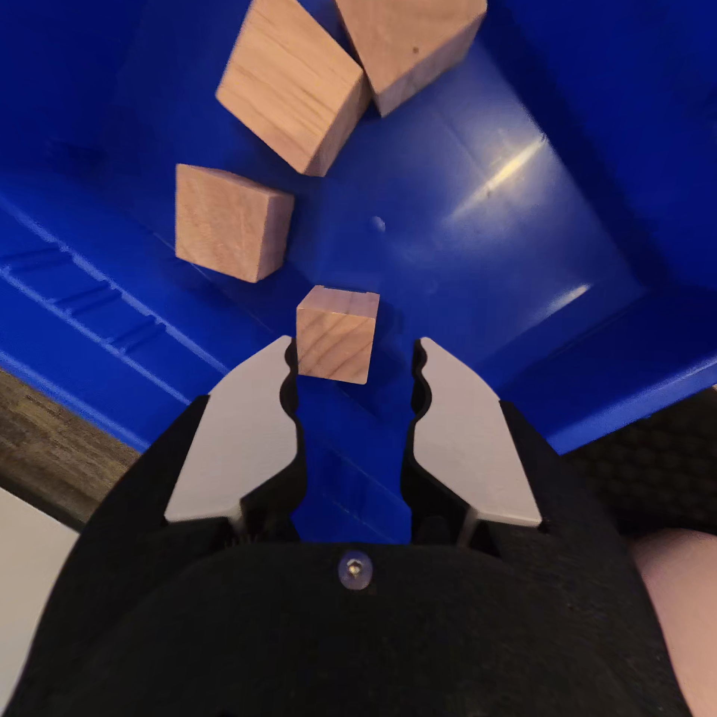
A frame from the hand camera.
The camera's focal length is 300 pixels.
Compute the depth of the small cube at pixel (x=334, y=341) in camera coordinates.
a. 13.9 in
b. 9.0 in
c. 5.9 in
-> c
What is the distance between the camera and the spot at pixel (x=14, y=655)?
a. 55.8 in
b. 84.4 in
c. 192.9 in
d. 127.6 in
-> a
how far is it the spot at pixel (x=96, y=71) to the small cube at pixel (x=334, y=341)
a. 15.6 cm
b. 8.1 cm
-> a
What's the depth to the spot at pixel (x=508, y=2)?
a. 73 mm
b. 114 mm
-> b
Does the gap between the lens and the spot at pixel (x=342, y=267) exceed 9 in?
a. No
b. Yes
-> a
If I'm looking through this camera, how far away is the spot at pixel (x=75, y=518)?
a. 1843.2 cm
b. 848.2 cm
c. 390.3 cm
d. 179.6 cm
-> d
